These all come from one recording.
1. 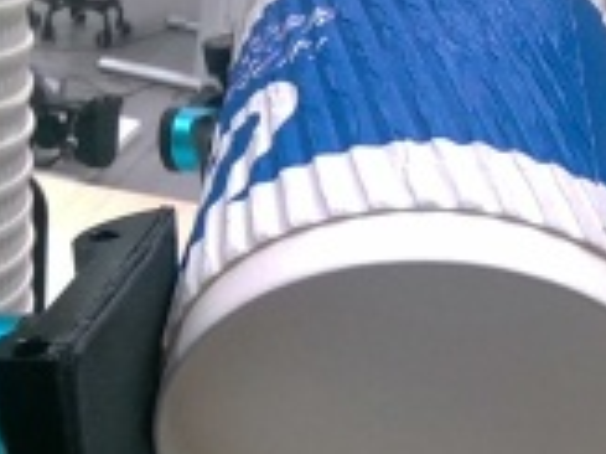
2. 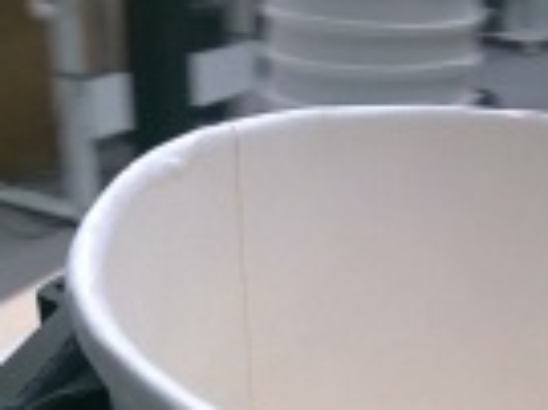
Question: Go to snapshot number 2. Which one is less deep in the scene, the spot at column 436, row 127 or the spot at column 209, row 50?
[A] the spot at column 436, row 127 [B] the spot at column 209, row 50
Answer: A

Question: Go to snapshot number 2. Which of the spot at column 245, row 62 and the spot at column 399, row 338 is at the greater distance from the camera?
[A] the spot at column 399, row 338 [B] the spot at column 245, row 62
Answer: B

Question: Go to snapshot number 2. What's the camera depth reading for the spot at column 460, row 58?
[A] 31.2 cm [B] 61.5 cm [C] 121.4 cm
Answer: A

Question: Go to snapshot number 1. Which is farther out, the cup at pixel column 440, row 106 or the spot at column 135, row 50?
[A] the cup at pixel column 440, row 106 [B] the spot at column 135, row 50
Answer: B

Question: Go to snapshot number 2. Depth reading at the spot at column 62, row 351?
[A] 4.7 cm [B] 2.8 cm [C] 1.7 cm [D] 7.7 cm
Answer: D

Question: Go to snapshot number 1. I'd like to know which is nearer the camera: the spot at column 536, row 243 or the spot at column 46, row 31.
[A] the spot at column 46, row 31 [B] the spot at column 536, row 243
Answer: B

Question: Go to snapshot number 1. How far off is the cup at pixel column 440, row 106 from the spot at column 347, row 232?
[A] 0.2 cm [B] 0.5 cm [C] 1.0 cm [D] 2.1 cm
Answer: D

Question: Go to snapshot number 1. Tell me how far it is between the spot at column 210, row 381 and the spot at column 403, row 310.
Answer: 2.2 cm.

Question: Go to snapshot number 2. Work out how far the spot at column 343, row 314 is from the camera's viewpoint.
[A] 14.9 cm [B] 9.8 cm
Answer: B

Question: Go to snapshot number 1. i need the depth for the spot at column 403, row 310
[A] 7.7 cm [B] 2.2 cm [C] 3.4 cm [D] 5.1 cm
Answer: A

